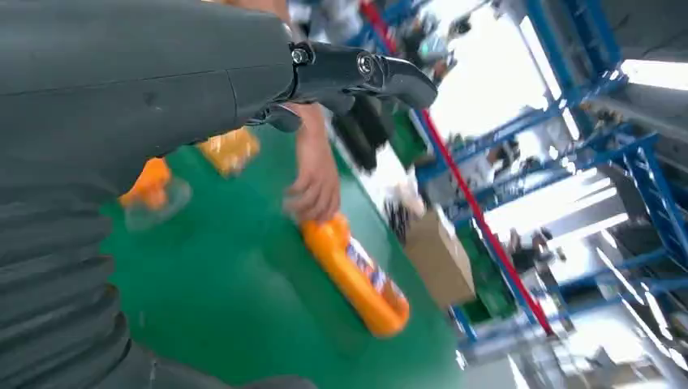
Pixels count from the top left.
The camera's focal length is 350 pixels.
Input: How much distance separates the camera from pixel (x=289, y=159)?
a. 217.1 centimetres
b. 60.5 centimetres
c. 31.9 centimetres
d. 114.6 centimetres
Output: b.
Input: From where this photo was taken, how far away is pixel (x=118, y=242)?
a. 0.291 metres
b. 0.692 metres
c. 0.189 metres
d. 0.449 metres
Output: a.
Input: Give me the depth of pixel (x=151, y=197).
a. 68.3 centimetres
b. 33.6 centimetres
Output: b.
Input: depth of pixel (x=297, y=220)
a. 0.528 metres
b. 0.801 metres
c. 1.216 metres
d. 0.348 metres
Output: a.
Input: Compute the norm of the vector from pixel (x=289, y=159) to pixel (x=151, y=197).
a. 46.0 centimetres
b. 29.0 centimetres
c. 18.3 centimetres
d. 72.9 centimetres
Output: b.
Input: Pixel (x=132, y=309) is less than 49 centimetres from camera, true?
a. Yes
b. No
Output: a.
